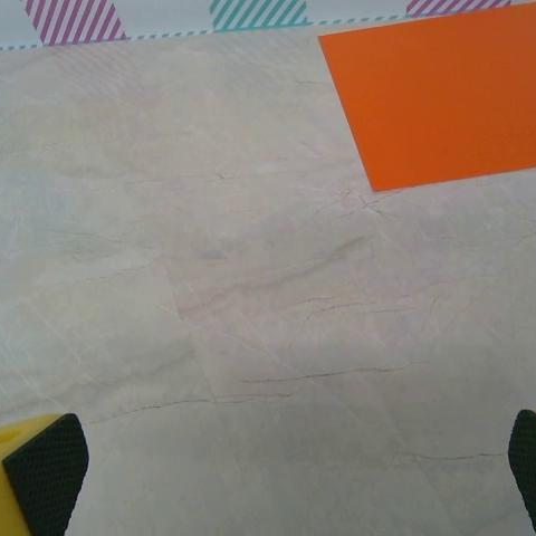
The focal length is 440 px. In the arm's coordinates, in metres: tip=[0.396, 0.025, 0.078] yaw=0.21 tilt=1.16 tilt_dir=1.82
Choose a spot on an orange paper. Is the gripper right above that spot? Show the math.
Orange paper: pixel (513, 88)
Where the gripper would land: (317, 508)
Error right in the picture ~ 0.137 m
Error up in the picture ~ 0.239 m
Picture right, in the arm's axes = (cos(yaw), sin(yaw)) = (cos(0.21), sin(0.21)) = (0.978, 0.208)
Picture up, in the arm's axes = (-sin(yaw), cos(yaw)) = (-0.208, 0.978)
Move = error right * picture right + error up * picture up = 0.137 * (0.978, 0.208) + 0.239 * (-0.208, 0.978) = (0.084, 0.262) m
Goal = tip + move = (0.396, 0.025) + (0.084, 0.262) = (0.480, 0.287) m
Distance to move = sqrt(0.084**2 + 0.262**2) = 0.275 m
Lined up (within 0.02 m)? 0.275 >= 0.02, so no
